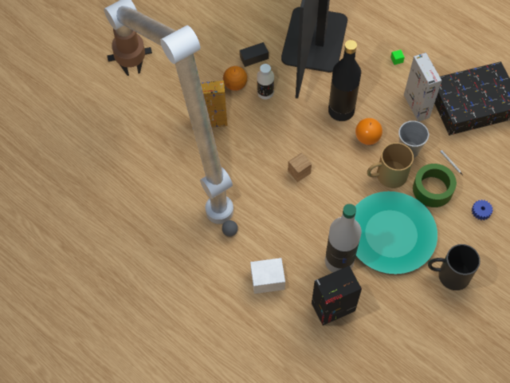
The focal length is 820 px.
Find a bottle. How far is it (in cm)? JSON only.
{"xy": [343, 240], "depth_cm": 194.2}
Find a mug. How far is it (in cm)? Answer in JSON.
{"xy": [460, 263], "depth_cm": 212.0}
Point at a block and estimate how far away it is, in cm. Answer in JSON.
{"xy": [397, 57], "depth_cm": 239.3}
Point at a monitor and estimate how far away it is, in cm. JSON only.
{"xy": [322, 38], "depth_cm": 240.5}
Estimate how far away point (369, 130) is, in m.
2.236
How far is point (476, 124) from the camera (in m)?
2.286
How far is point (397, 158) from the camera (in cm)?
224.4
